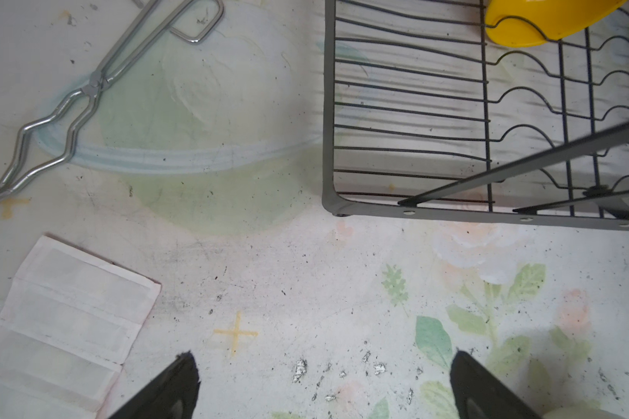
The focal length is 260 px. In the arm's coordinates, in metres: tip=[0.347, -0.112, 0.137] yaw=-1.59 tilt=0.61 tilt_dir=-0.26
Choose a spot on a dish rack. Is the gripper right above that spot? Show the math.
Dish rack: at (612, 135)
Spot straight below the gripper: (298, 307)
Gap right in the picture ≈ 0.071 m
Gap up in the picture ≈ 0.068 m
Picture right, in the arm's axes = (cos(yaw), sin(yaw)) = (cos(-1.59), sin(-1.59)) = (-0.019, -1.000)
Picture up, in the arm's axes = (-sin(yaw), cos(yaw)) = (1.000, -0.019)
Move = gap right × picture right + gap up × picture up = 0.071 × (-0.019, -1.000) + 0.068 × (1.000, -0.019) = (0.067, -0.072) m
Goal = tip + move = (0.347, -0.112) + (0.067, -0.072) = (0.414, -0.184) m
Length of the move = √(0.067² + (-0.072)²) = 0.098 m
Lined up (within 0.02 m)? 0.098 ≥ 0.02, so no
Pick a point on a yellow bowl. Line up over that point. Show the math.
Yellow bowl: at (561, 18)
Spot straight below the gripper: (298, 307)
Gap right in the picture ≈ 0.248 m
Gap up in the picture ≈ 0.251 m
Picture right, in the arm's axes = (cos(yaw), sin(yaw)) = (cos(-1.59), sin(-1.59)) = (-0.019, -1.000)
Picture up, in the arm's axes = (-sin(yaw), cos(yaw)) = (1.000, -0.019)
Move = gap right × picture right + gap up × picture up = 0.248 × (-0.019, -1.000) + 0.251 × (1.000, -0.019) = (0.246, -0.253) m
Goal = tip + move = (0.347, -0.112) + (0.246, -0.253) = (0.593, -0.365) m
Length of the move = √(0.246² + (-0.253)²) = 0.353 m
Lined up before the move (within 0.02 m)? 0.353 ≥ 0.02, so no
